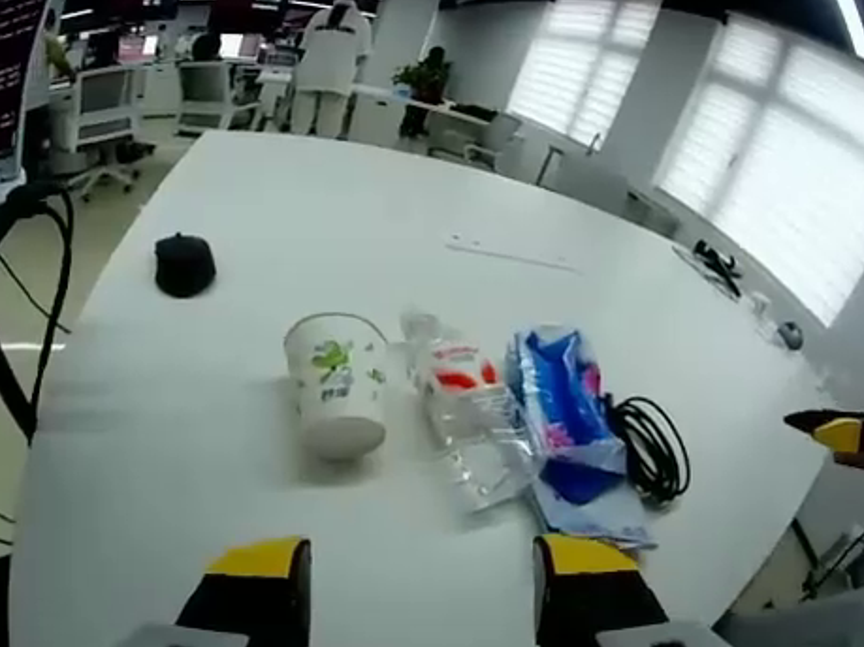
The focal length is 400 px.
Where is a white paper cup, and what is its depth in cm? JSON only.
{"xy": [337, 384], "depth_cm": 23.4}
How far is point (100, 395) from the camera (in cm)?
22.4
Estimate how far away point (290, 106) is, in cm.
228.5
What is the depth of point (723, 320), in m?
0.896
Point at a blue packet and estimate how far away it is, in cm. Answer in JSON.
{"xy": [569, 418], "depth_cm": 30.9}
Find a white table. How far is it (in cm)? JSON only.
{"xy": [277, 236], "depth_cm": 45.8}
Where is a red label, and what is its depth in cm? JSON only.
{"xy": [460, 377], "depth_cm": 27.9}
